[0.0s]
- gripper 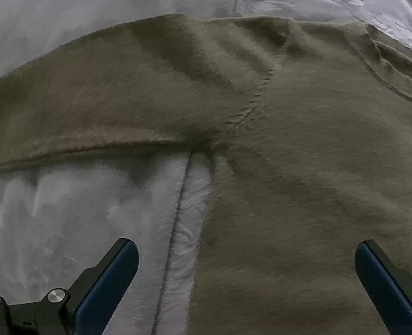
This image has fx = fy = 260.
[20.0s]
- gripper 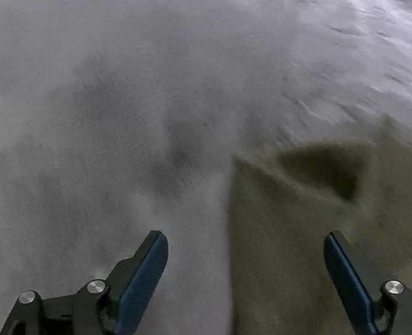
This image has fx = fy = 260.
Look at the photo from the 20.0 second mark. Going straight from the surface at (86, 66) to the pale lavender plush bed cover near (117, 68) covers 2.6 centimeters.
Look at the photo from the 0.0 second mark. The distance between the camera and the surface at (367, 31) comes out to 24.8 centimeters.
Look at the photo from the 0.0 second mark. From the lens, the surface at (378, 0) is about 26.7 centimeters away.
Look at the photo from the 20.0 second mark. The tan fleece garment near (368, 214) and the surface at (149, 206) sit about 13.2 centimeters from each other.
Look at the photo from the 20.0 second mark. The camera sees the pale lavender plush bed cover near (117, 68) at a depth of 15.2 centimeters.
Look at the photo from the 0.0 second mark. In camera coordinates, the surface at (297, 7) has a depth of 26.9 centimeters.
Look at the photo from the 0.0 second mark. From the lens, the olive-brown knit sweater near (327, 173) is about 21.7 centimeters away.
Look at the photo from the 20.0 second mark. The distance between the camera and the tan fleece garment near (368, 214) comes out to 14.0 centimeters.
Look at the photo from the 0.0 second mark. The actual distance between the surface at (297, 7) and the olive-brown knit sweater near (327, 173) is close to 21.5 centimeters.
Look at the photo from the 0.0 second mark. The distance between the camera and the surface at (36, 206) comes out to 20.2 centimeters.
